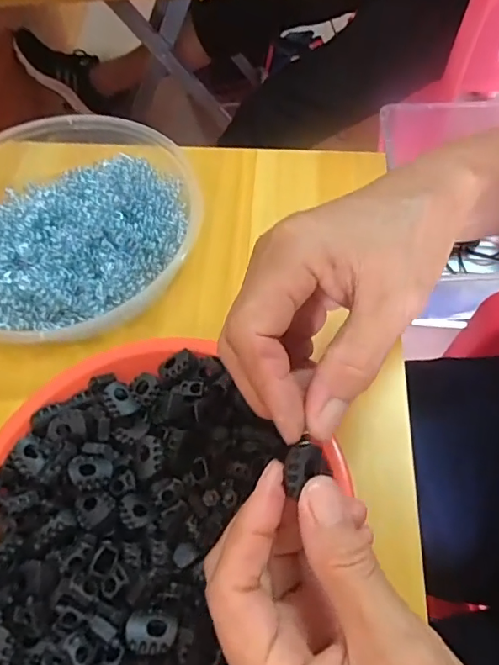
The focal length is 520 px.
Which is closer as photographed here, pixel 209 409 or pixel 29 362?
pixel 209 409

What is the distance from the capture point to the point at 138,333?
0.346 m

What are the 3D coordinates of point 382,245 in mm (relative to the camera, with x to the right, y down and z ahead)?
(53, -35, 199)

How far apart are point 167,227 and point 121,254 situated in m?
0.036

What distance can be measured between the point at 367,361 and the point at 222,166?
0.845ft

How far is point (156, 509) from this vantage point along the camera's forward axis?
266 millimetres

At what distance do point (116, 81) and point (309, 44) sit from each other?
427 millimetres

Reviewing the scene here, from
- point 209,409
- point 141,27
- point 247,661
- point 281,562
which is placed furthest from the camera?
point 141,27

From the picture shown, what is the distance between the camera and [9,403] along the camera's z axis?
336 millimetres

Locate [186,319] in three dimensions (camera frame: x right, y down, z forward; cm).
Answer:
(-4.1, -1.1, 35.5)

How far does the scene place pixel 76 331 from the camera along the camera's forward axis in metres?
0.315

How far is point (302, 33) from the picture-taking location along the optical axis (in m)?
1.058

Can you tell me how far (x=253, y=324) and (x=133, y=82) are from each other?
1.051 m

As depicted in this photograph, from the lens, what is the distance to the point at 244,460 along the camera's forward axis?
28.1cm

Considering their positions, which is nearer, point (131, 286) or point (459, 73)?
point (131, 286)

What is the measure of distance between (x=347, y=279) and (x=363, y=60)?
2.525ft

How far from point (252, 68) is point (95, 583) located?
1144 mm

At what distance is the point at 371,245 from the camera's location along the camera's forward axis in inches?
7.80

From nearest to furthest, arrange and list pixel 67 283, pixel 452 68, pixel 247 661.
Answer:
pixel 247 661, pixel 67 283, pixel 452 68

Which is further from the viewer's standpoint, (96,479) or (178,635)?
(96,479)

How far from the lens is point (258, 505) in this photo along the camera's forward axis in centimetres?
19.6

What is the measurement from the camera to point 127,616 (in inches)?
9.39

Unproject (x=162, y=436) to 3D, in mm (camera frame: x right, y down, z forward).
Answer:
(-45, 54, 283)
